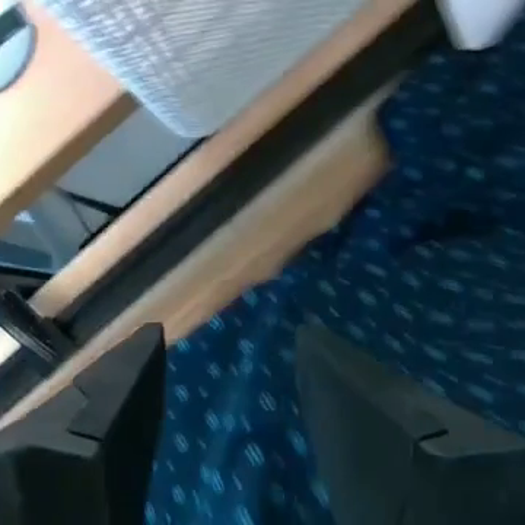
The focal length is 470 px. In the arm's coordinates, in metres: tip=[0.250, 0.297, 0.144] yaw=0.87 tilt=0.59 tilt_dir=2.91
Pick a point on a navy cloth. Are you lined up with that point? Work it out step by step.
Navy cloth: pixel (479, 276)
Where the gripper would land: (293, 349)
Error right in the image ≈ 0.087 m
Error up in the image ≈ 0.033 m
Image right, in the arm's axes = (cos(yaw), sin(yaw)) = (cos(0.87), sin(0.87)) = (0.645, 0.764)
Image up, in the arm's axes = (-sin(yaw), cos(yaw)) = (-0.764, 0.645)
Move = error right * image right + error up * image up = 0.087 * (0.645, 0.764) + 0.033 * (-0.764, 0.645) = (0.031, 0.088) m
New position = tip + move = (0.250, 0.297) + (0.031, 0.088) = (0.281, 0.385) m
Distance to move = sqrt(0.031^2 + 0.088^2) = 0.093 m
Lined up (within 0.02 m)? 0.093 >= 0.02, so no
